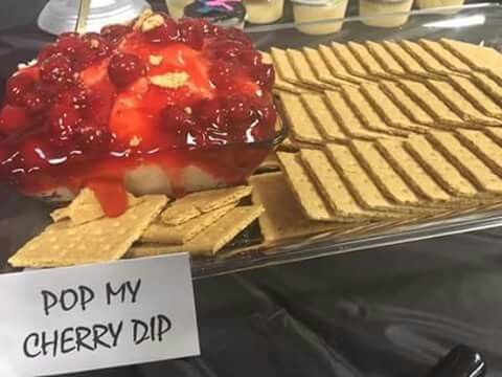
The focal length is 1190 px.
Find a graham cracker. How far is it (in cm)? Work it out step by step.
Pixel: (88, 239)
Endpoints: (10, 264), (165, 203)
Span in pixels = √((165 - 10)² + (264 - 203)²) = 167 px
Actual span ≈ 8.2 cm
Distance from the camera = focal length × actual span / span in pixels = 1190 × 8.2 / 167 = 58.4 cm
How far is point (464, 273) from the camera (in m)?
0.647
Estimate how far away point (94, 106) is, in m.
0.618
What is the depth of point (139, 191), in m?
0.628
